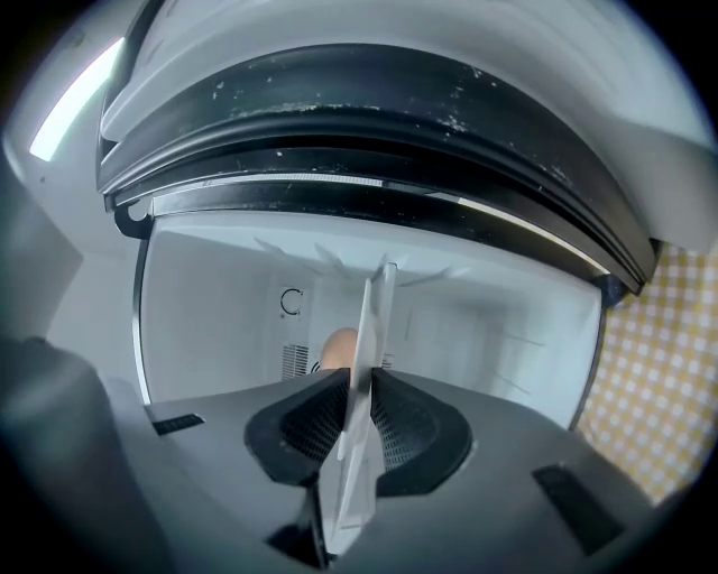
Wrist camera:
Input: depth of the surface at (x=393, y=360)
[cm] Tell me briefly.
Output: About 28.4 centimeters.
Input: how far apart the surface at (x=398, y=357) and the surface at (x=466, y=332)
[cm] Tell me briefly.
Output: Around 13.1 centimeters, point to point.
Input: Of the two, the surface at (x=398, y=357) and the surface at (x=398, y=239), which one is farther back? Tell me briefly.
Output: The surface at (x=398, y=357), it's more distant.
